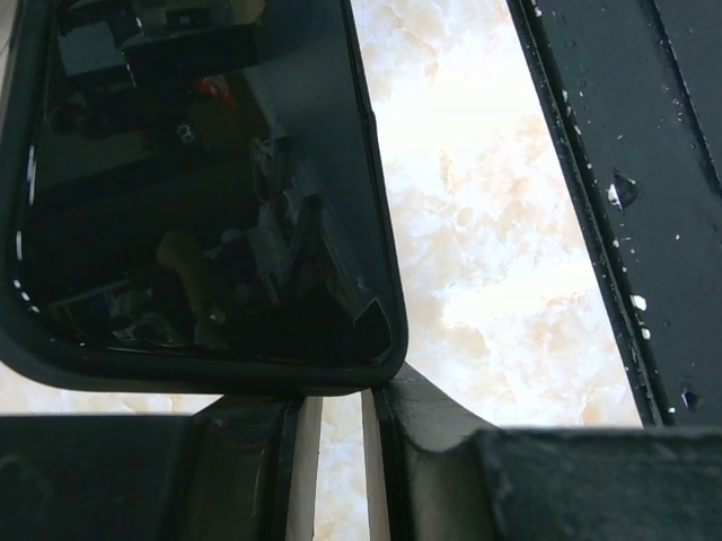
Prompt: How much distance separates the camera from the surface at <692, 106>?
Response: 285 millimeters

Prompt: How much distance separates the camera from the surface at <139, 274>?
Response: 72 millimeters

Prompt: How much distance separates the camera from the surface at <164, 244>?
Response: 75 millimeters

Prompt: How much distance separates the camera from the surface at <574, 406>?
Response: 291 millimeters

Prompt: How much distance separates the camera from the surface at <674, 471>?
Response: 33 millimeters

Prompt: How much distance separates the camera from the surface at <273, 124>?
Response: 94 millimeters

